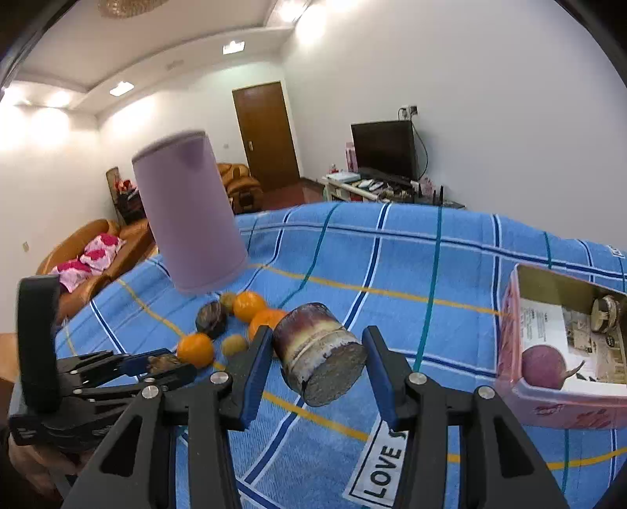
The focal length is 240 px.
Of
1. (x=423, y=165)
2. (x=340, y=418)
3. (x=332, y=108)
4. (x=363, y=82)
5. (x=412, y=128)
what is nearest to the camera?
(x=340, y=418)

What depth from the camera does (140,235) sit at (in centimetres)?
230.6

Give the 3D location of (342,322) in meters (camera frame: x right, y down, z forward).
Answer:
(0.026, 0.053, 0.241)

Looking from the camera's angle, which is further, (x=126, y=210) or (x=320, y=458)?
(x=126, y=210)

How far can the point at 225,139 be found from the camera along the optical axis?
3557mm

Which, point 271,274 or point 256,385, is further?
point 271,274

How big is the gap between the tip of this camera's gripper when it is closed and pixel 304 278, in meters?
0.187

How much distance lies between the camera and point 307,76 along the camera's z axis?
2.549 meters

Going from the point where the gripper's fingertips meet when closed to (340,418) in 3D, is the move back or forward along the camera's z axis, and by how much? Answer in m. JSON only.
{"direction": "forward", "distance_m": 0.024}

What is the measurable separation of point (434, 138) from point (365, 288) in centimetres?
156.1

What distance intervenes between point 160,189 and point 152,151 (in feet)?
0.175

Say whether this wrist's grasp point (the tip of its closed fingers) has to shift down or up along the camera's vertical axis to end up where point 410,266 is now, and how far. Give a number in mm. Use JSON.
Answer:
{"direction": "up", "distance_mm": 41}

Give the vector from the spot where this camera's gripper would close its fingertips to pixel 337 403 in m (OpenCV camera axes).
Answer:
(0.015, 0.066, 0.035)

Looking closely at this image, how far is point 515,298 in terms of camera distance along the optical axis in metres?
0.157

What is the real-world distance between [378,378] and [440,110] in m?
1.683

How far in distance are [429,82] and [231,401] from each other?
180.3cm

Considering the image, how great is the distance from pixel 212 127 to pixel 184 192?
4.246 meters

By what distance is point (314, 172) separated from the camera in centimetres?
369.3

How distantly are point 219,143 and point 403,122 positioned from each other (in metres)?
3.402

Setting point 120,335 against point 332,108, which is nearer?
point 120,335

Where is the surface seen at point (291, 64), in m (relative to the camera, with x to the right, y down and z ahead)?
(-0.412, -3.366, 2.836)

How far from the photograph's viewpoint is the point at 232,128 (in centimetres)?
350.7

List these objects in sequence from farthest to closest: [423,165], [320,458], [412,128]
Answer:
1. [423,165]
2. [412,128]
3. [320,458]

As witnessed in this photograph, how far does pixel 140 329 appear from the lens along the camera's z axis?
0.269 meters

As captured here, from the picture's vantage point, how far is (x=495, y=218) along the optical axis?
242 mm

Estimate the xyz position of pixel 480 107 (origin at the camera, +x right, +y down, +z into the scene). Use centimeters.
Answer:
(90.5, -89.8, 86.6)

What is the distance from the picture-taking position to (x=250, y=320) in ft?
0.807
